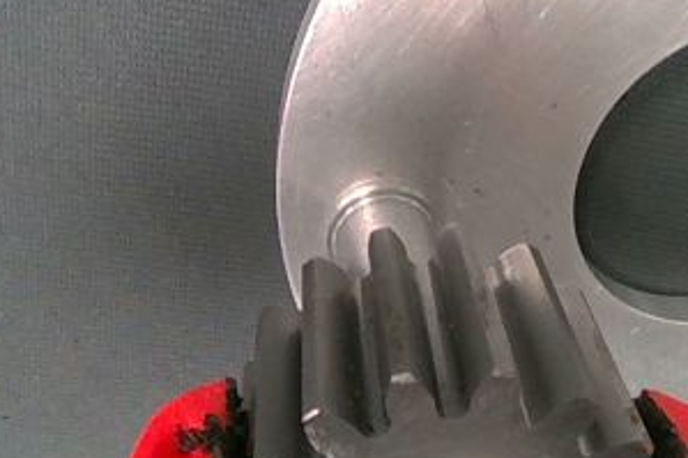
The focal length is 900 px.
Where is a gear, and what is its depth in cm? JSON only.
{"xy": [452, 449], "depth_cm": 8.1}
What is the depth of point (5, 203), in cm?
13.2
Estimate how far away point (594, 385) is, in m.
0.082
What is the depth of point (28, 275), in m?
0.138
